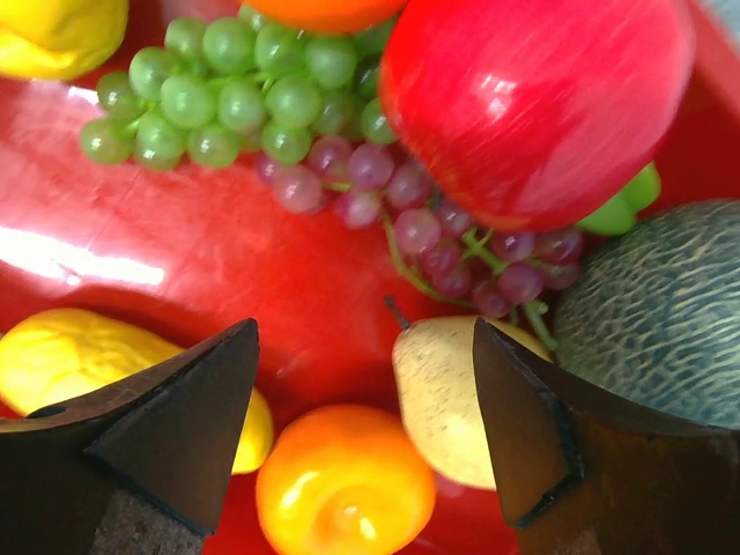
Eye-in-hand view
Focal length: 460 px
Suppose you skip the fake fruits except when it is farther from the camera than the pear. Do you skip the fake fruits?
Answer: yes
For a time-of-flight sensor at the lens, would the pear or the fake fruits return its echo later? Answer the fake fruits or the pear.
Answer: the pear
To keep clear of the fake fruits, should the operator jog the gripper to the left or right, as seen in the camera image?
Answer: left
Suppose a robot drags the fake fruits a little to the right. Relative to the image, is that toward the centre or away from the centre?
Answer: away from the centre
